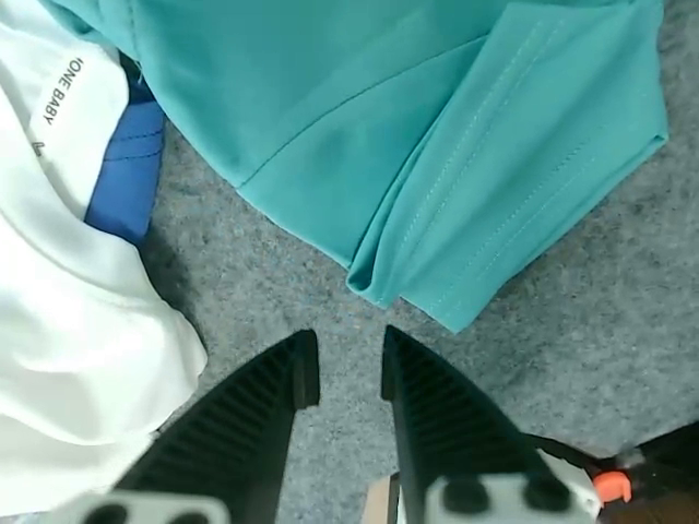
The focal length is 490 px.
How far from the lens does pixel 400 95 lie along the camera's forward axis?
0.168 m

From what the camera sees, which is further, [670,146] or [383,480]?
[383,480]

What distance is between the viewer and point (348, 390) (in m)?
0.228

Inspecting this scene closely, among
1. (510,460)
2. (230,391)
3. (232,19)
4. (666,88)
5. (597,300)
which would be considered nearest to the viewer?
(510,460)

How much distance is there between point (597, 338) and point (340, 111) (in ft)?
0.502

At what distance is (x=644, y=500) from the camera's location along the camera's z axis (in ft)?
0.871

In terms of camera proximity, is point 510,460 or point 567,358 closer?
point 510,460

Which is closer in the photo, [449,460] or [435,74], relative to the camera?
[449,460]

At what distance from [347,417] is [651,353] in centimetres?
14.3

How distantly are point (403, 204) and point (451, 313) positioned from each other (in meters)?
0.055

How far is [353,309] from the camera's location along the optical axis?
0.687 feet

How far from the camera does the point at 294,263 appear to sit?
0.654 ft

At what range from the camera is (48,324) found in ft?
0.551

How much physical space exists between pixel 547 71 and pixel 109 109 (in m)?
0.144

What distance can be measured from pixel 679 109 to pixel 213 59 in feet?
0.536

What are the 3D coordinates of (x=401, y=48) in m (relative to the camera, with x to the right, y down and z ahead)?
(0.018, -0.071, 0.163)

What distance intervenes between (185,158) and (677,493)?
29.6 centimetres

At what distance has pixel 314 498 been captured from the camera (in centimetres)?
25.5

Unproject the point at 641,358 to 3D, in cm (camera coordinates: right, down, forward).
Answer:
(13.5, 4.4, 22.8)

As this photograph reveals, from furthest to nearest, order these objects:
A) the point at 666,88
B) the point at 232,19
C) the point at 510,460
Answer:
the point at 666,88 → the point at 232,19 → the point at 510,460

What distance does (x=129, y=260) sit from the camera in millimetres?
173

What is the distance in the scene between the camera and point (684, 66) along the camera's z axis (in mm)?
172

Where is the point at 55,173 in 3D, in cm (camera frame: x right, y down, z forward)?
(-9.9, -3.1, 16.8)
